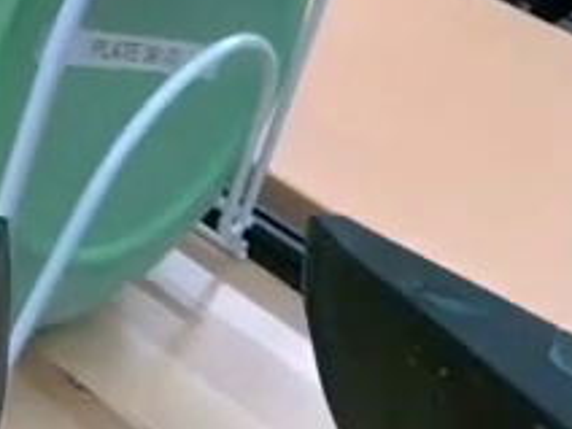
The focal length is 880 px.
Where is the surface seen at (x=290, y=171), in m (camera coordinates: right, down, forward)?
(0.000, -0.028, 0.566)

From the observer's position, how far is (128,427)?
34.0 centimetres

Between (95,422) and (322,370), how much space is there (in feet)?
0.814

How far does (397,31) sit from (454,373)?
841 millimetres

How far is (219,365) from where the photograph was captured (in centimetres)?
39.1

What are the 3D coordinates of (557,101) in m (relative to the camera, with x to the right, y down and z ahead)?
(0.245, -0.109, 0.893)

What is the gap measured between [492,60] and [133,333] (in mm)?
637

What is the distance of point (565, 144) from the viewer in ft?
2.620

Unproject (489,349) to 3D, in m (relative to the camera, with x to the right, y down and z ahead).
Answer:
(0.016, 0.010, 0.078)

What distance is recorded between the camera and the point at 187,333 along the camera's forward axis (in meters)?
0.397

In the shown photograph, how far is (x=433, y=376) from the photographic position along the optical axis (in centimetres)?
8.2

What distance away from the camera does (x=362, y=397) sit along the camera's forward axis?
9.6 centimetres

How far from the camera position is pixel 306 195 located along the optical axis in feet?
1.804

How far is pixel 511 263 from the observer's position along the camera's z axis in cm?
58.5

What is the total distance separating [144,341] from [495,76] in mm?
593

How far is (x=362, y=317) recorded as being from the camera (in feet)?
0.309

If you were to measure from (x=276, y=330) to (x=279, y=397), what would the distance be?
4.3 centimetres
